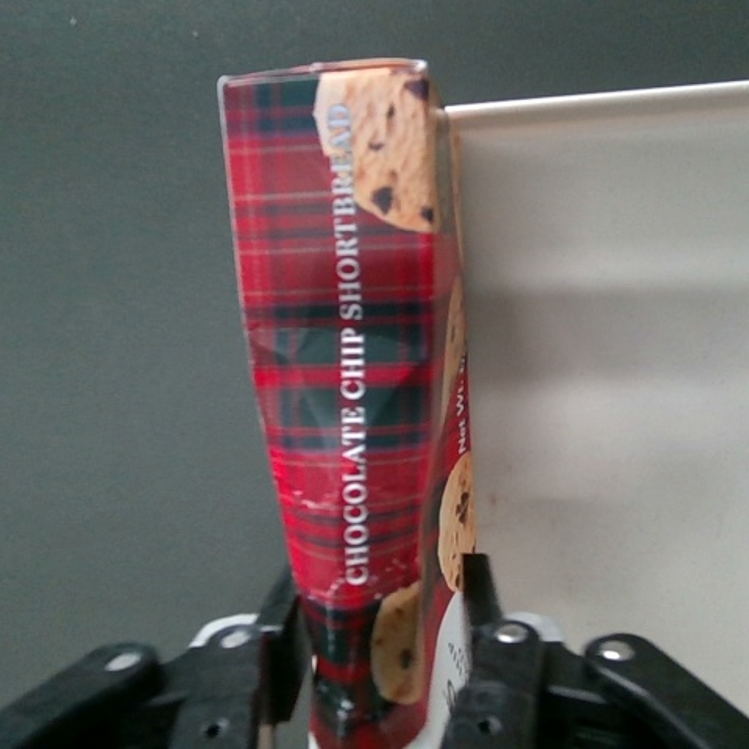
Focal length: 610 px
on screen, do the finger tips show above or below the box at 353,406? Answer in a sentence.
The finger tips appear below the box at 353,406 in the picture.

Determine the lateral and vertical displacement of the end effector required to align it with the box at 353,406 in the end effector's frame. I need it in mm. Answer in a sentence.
That's 2 mm left and 55 mm up.

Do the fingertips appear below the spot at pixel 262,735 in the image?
No.

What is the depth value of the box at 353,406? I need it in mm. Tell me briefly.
Roughly 117 mm.

